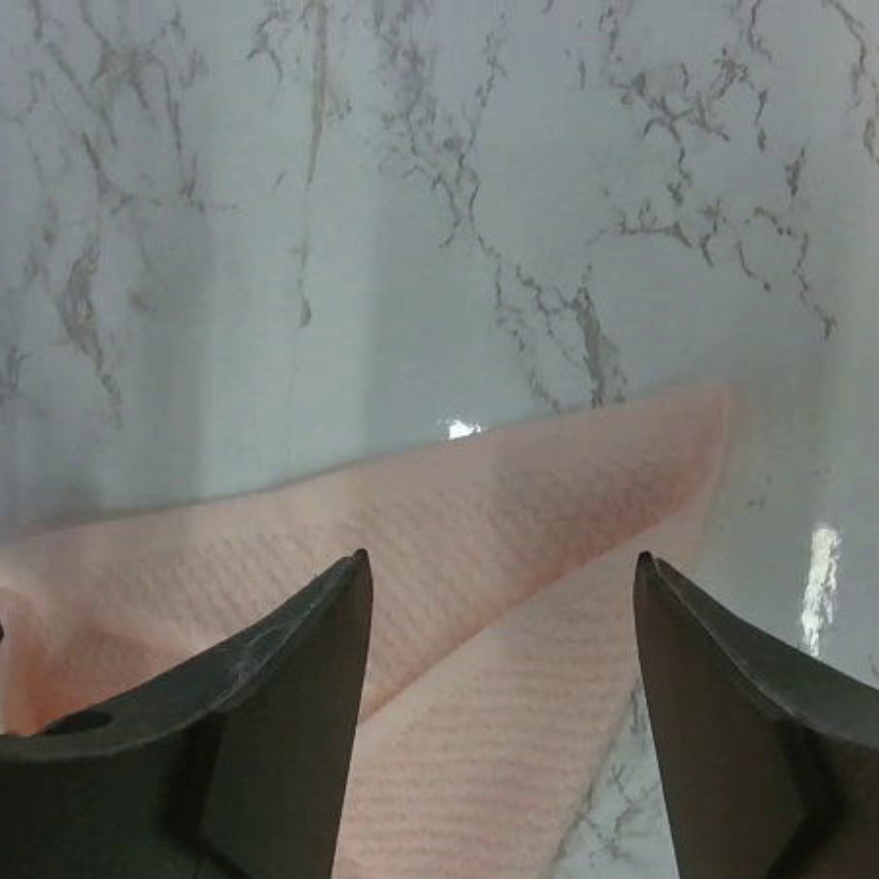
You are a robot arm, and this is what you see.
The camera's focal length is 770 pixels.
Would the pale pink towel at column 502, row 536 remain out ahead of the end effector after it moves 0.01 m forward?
Yes

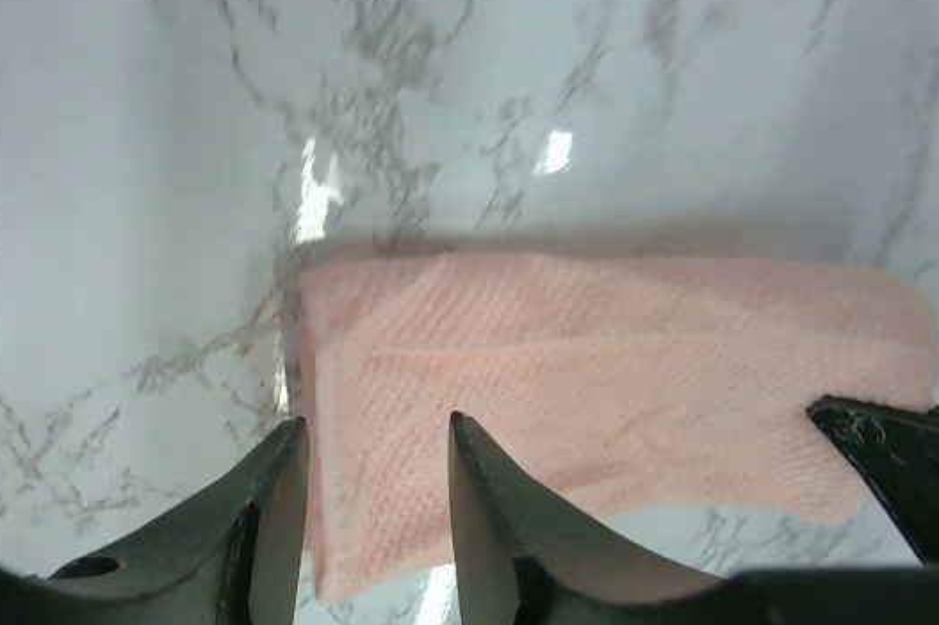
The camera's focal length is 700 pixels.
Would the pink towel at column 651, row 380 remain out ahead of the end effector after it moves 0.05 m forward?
Yes

